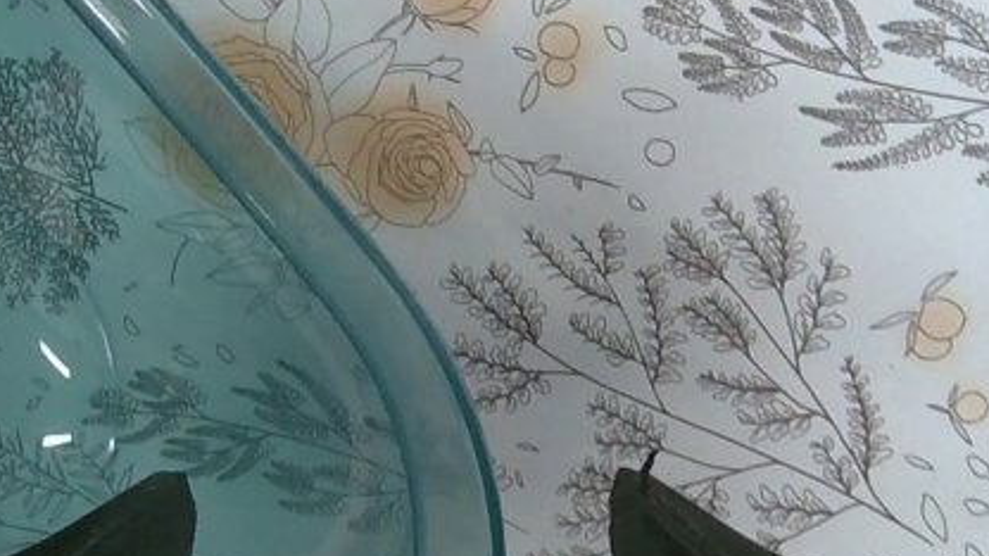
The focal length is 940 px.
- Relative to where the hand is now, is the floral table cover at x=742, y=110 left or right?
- Going by the photo, right.
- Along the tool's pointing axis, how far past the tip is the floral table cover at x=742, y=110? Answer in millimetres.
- About 87 millimetres.
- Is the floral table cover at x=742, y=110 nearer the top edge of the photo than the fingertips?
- Yes.
